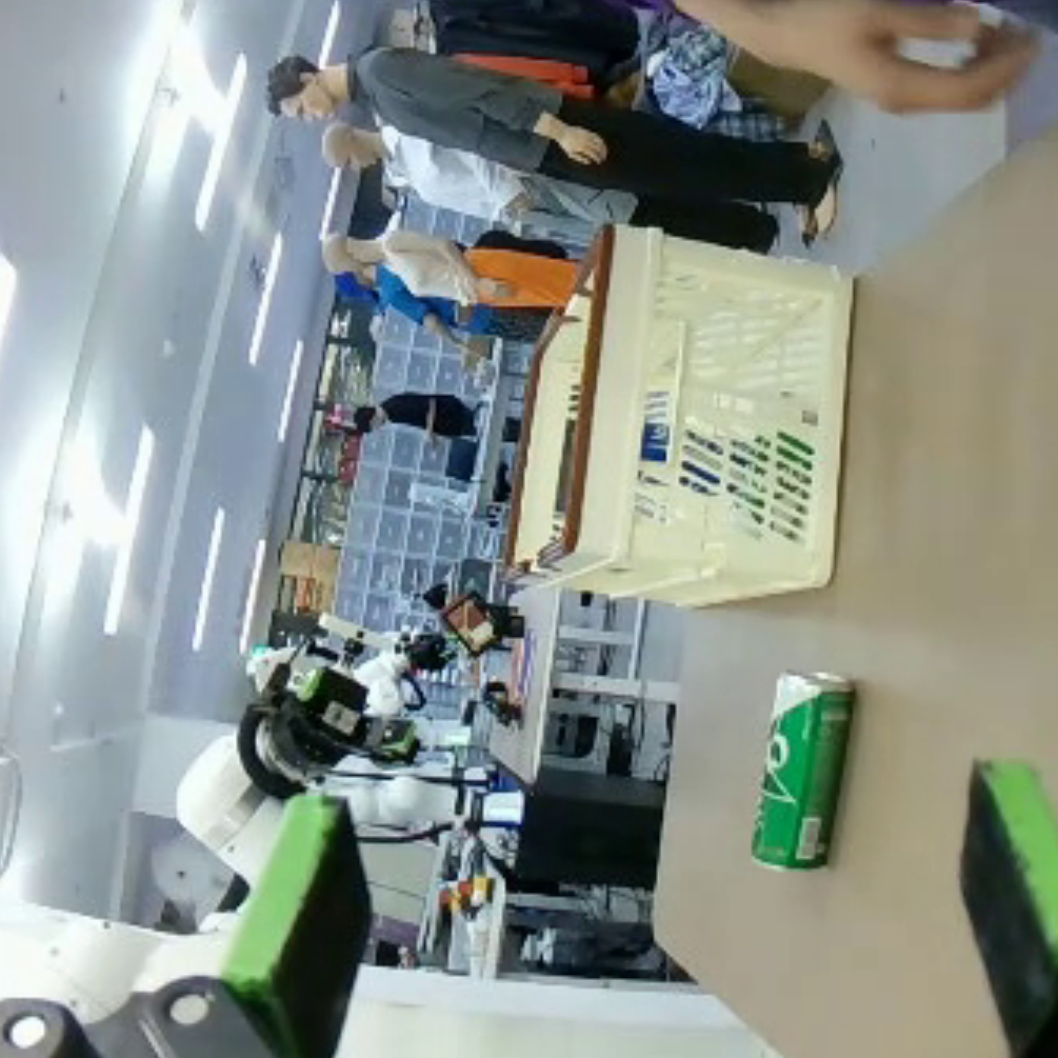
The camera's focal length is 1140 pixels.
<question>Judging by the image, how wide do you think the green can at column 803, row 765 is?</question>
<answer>Close to 52 mm.</answer>
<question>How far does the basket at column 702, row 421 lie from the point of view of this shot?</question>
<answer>Maybe 830 mm.</answer>
